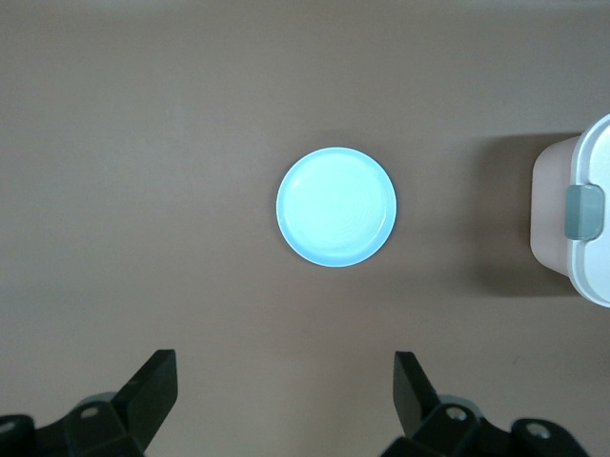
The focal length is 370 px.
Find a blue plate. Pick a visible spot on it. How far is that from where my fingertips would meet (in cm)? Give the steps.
Where the fingertips would meet: pixel (284, 372), depth ≈ 16.4 cm
Blue plate: pixel (335, 208), depth ≈ 58.4 cm
Forward = object depth − fingertip depth = 58.4 − 16.4 = 42.0 cm
Right of the fingertips ≈ 5.4 cm
Down from the fingertips ≈ -10.0 cm
Distance = √(forward² + right² + down²) = √(42.0² + 5.4² + (-10.0)²) = 43.5 cm
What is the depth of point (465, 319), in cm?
60.6
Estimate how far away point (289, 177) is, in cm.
57.6
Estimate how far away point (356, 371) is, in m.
0.623
